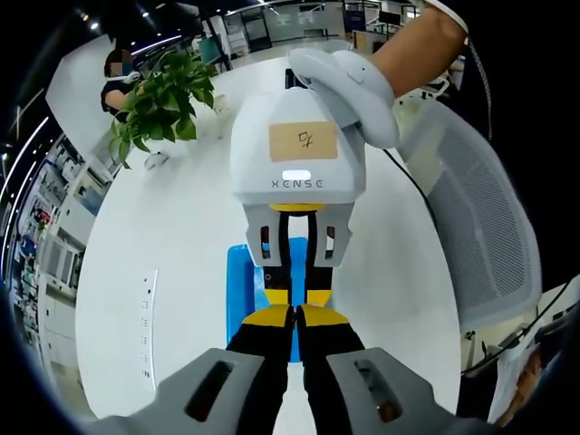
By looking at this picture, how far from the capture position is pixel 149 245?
37.5cm

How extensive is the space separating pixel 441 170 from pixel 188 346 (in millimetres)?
609

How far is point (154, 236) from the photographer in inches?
15.16

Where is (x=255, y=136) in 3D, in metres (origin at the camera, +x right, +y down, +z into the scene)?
(-0.015, -0.031, 0.068)

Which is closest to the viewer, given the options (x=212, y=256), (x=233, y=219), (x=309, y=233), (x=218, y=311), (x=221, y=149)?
(x=309, y=233)

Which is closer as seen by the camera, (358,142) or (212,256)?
(358,142)

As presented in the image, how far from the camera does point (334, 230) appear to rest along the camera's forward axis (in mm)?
146

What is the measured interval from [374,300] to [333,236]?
174 mm

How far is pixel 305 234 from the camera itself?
0.328m

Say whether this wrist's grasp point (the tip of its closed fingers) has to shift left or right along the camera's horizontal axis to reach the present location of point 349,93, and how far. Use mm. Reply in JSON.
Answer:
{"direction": "right", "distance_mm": 18}

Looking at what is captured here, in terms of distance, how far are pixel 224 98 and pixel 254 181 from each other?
2.339 feet

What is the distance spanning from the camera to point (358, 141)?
8.7 centimetres

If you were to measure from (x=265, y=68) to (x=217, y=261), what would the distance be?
125.0 cm

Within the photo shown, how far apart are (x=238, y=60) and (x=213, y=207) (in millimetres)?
5950

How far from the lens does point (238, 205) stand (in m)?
0.385

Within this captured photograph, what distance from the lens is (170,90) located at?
315 mm

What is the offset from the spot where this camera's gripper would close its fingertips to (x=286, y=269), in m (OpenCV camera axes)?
(-0.010, -0.015, 0.041)

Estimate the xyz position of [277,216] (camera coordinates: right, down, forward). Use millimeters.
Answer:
(-13, -1, 143)

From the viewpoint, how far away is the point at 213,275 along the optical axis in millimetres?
313

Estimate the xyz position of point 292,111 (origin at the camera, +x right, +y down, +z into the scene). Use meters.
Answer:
(-0.001, -0.042, 0.068)

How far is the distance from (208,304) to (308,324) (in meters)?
0.275

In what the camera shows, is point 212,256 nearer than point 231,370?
No

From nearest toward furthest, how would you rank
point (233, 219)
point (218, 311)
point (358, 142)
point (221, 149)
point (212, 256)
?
point (358, 142)
point (218, 311)
point (212, 256)
point (233, 219)
point (221, 149)

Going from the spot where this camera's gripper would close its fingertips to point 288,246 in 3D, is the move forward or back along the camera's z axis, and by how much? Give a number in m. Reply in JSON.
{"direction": "forward", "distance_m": 0.050}

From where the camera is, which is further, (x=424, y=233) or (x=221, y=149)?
(x=221, y=149)

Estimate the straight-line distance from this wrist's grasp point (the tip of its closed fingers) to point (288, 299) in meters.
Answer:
0.048

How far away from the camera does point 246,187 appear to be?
7.1cm
